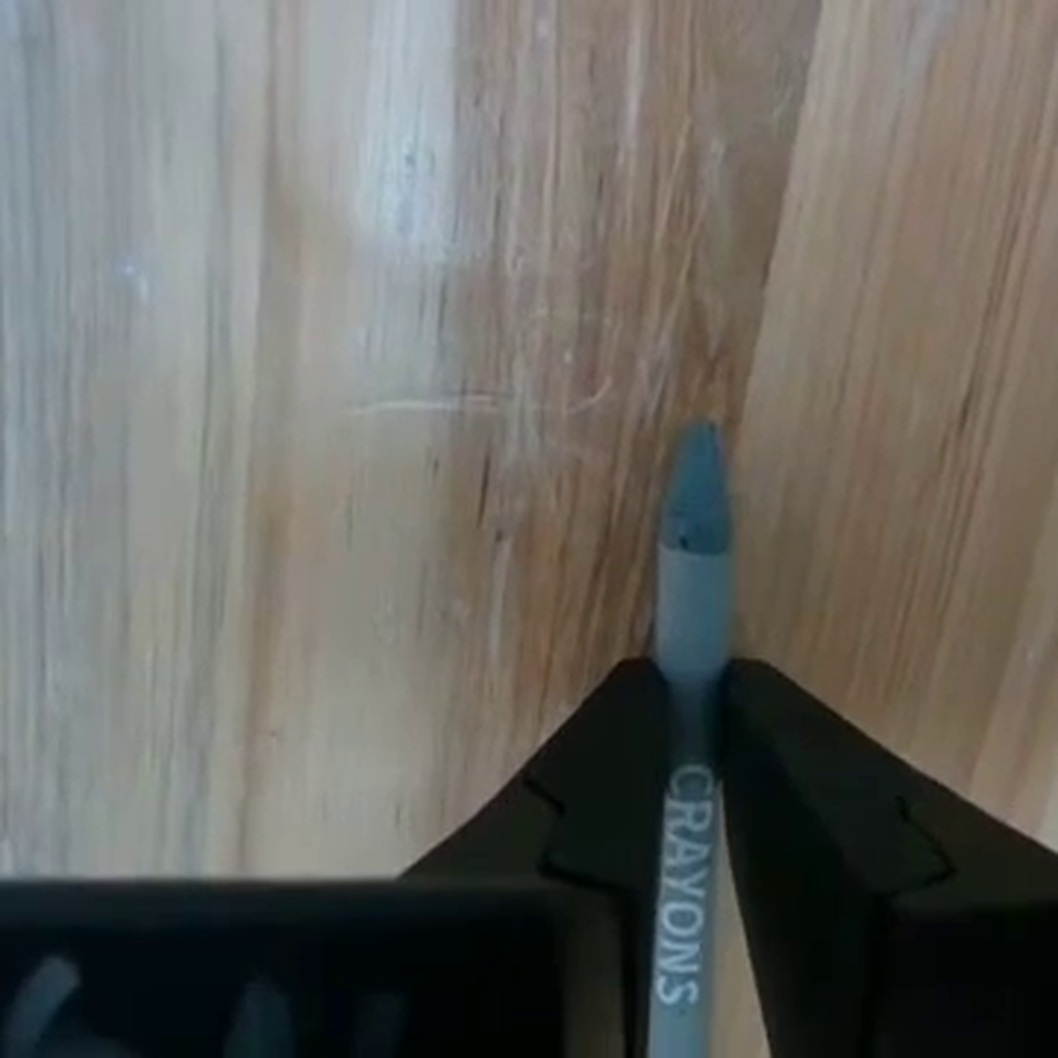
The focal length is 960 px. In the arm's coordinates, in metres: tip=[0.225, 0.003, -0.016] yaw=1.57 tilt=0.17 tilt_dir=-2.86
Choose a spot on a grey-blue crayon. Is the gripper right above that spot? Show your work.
Grey-blue crayon: pixel (692, 574)
Spot straight below the gripper: (700, 705)
Offset right in the picture ≈ -0.001 m
Offset up in the picture ≈ 0.016 m
Picture right, in the arm's axes = (cos(yaw), sin(yaw)) = (cos(1.57), sin(1.57)) = (0.001, 1.000)
Picture up, in the arm's axes = (-sin(yaw), cos(yaw)) = (-1.000, 0.001)
Move = offset right × picture right + offset up × picture up = -0.001 × (0.001, 1.000) + 0.016 × (-1.000, 0.001) = (-0.016, -0.001) m
New position = tip + move = (0.225, 0.003) + (-0.016, -0.001) = (0.209, 0.002) m
Distance to move = √((-0.016)² + (-0.001)²) = 0.016 m
Lined up (within 0.02 m)? 0.016 < 0.02, so yes
